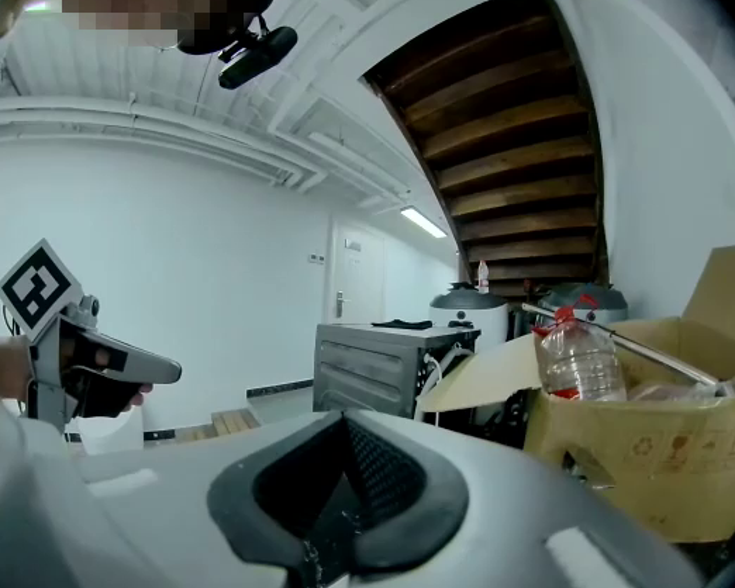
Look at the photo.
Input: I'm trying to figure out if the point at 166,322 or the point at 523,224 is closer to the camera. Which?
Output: point at 166,322
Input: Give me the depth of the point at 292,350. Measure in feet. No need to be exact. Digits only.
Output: 7
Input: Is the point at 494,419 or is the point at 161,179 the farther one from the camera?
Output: point at 161,179
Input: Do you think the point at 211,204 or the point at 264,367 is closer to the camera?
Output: point at 211,204
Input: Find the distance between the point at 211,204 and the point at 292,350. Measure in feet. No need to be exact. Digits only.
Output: 6
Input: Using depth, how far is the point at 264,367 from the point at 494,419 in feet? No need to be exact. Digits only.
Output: 6
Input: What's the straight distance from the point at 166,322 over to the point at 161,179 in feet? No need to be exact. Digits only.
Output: 4
